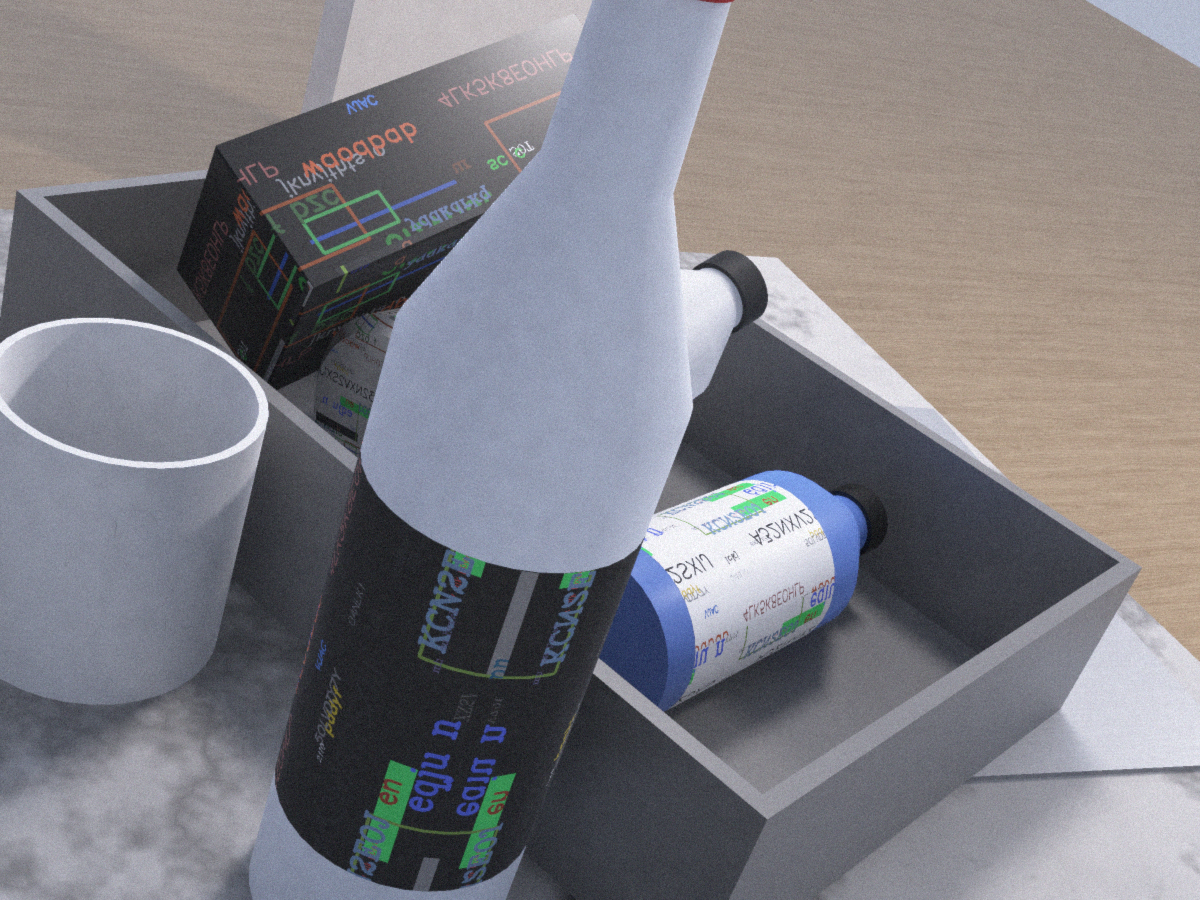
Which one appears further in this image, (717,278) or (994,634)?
(994,634)

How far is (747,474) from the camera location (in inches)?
29.46

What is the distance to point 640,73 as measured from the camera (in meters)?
0.348

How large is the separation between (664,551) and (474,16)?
1992 mm

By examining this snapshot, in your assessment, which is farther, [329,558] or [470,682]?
[329,558]

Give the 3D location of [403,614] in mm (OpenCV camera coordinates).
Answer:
(-48, 40, 398)

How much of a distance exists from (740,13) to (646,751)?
428.0 centimetres

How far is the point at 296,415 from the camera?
0.551 metres

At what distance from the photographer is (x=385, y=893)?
440 mm

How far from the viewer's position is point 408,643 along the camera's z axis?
401mm

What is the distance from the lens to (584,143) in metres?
0.357

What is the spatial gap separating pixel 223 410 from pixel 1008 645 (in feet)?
0.915

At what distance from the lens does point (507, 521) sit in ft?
1.243

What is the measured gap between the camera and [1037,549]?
0.661 m

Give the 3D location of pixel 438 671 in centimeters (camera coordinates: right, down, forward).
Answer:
(-4.0, 5.4, 40.2)

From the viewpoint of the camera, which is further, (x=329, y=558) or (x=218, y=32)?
(x=218, y=32)

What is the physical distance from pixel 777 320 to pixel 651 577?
0.412 m
